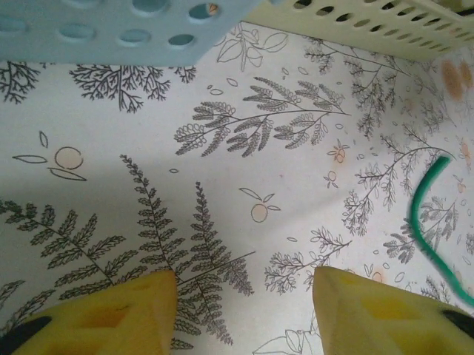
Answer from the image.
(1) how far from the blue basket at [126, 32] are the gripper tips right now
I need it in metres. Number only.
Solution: 0.083
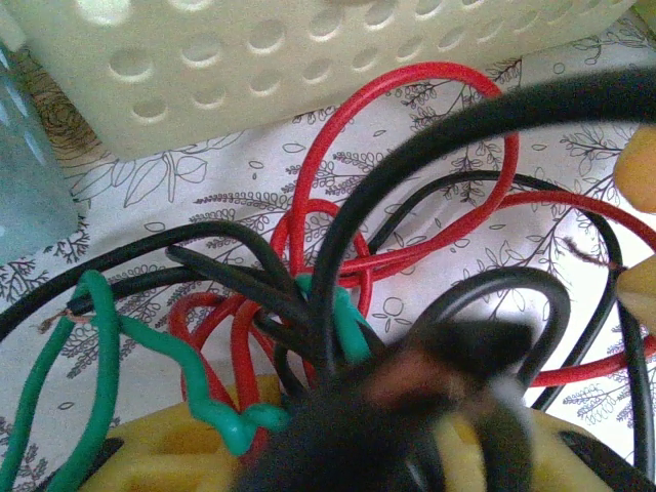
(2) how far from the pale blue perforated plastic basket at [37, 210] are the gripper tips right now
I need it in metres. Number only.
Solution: 0.080
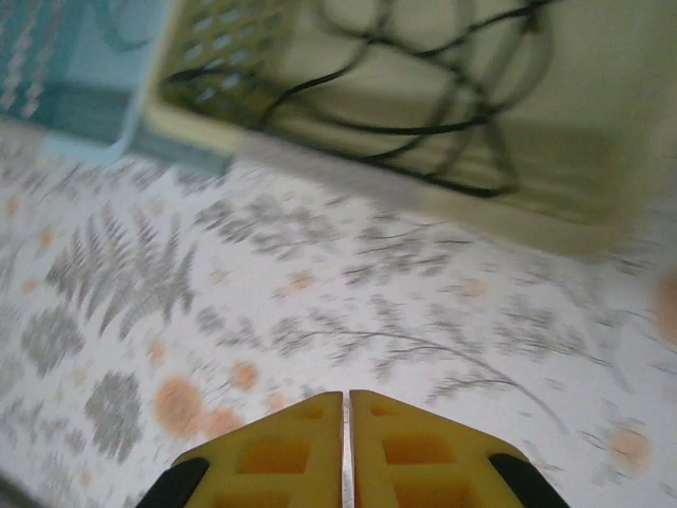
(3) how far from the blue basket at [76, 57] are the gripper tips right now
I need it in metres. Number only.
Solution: 0.391
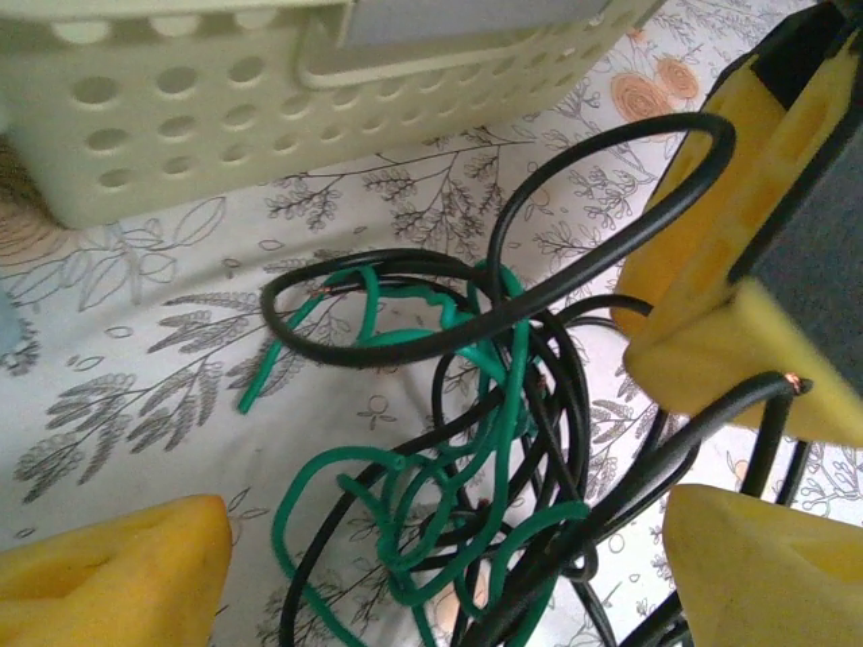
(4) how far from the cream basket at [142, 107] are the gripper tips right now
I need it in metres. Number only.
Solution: 0.100
